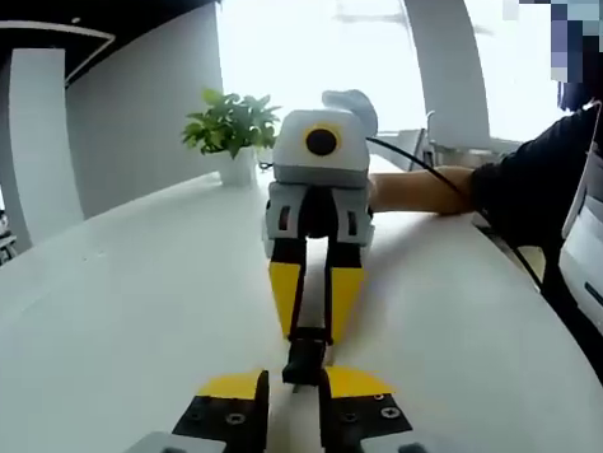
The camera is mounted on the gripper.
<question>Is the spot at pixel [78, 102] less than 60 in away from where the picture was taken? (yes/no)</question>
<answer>No.</answer>
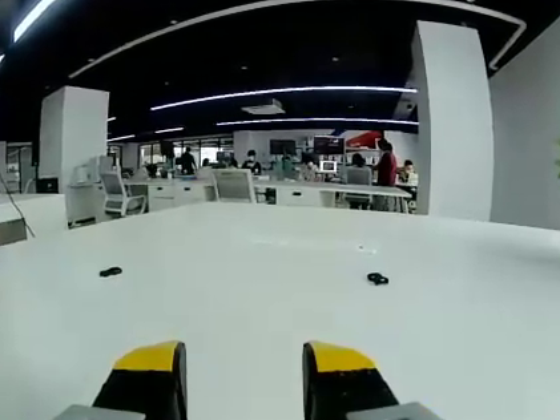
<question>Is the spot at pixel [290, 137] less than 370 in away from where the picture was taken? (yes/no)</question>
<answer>Yes.</answer>
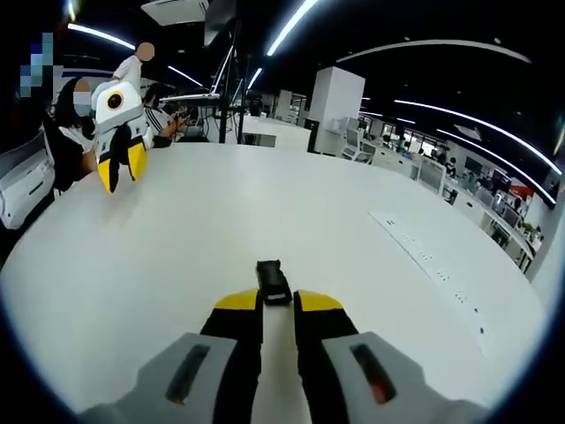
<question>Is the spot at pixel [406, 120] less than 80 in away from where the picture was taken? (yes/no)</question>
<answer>No.</answer>
